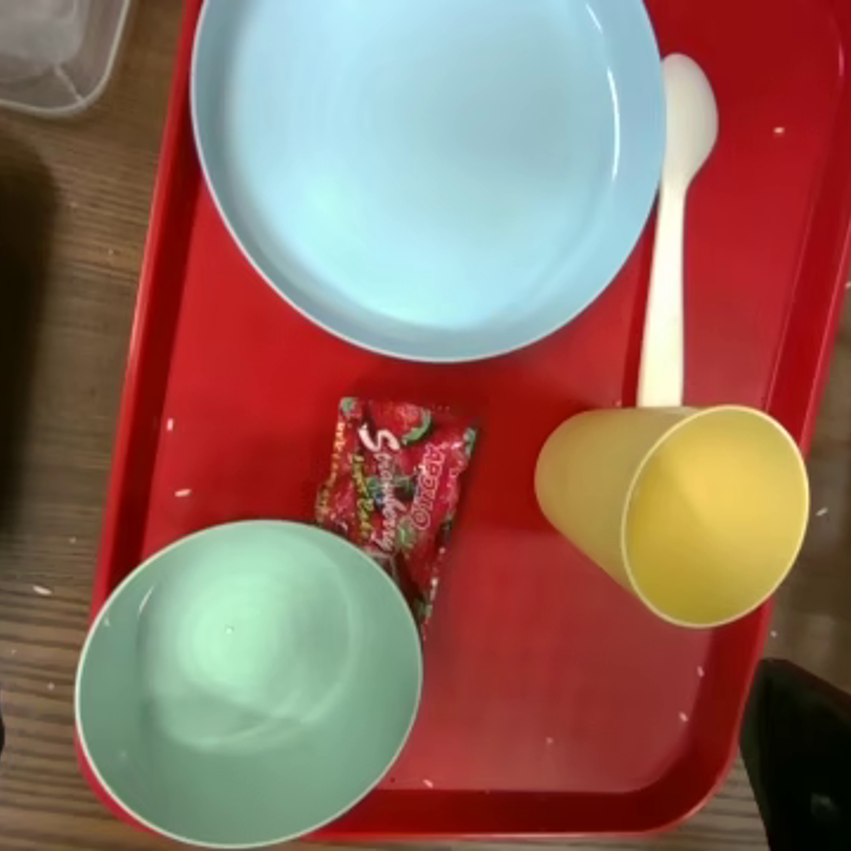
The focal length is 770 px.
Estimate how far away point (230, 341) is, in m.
0.29
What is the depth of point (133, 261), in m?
0.28
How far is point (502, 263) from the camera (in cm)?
31.3
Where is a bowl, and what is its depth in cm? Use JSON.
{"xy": [251, 660], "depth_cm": 30.8}
